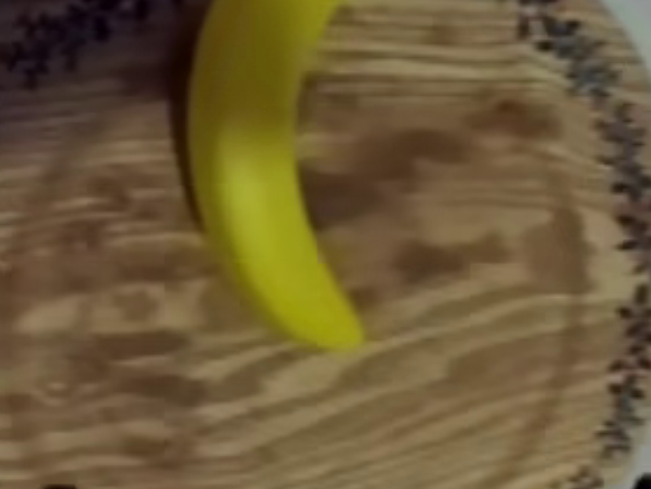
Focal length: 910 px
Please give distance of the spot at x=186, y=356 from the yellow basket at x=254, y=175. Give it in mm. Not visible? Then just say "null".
null
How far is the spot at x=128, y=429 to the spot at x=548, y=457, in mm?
174
